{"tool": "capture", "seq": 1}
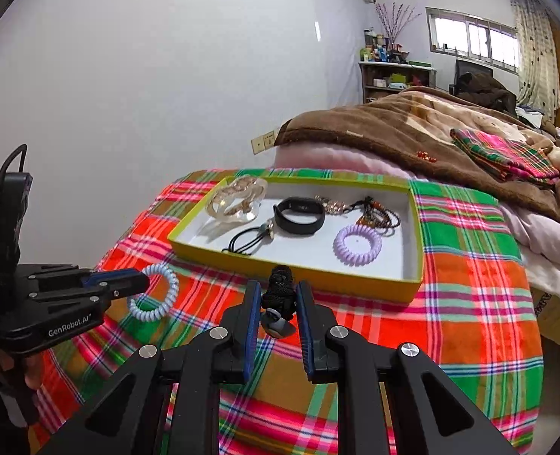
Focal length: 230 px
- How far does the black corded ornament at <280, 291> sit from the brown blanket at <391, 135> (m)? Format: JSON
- {"estimate_m": 0.53}
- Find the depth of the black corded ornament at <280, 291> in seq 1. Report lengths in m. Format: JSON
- {"estimate_m": 0.12}
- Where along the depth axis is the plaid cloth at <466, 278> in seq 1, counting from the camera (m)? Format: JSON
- {"estimate_m": 0.18}
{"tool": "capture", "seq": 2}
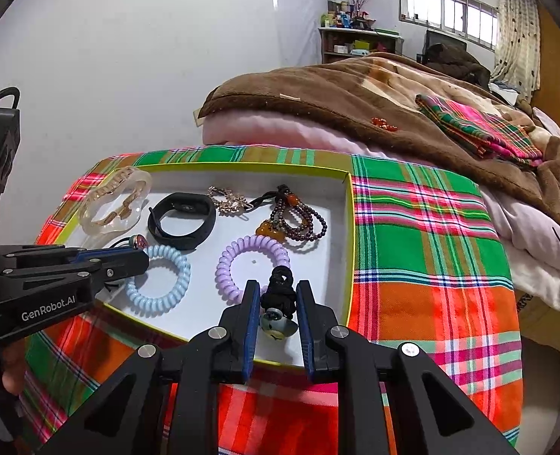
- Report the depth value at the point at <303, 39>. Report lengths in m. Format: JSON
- {"estimate_m": 1.43}
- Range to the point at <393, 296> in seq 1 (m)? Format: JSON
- {"estimate_m": 0.18}
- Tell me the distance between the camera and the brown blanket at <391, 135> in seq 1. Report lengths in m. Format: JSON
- {"estimate_m": 0.49}
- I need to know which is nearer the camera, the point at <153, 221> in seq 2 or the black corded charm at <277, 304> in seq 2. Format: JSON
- {"estimate": "black corded charm at <277, 304> in seq 2"}
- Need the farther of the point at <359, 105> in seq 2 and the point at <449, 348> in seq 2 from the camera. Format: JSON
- {"estimate": "point at <359, 105> in seq 2"}
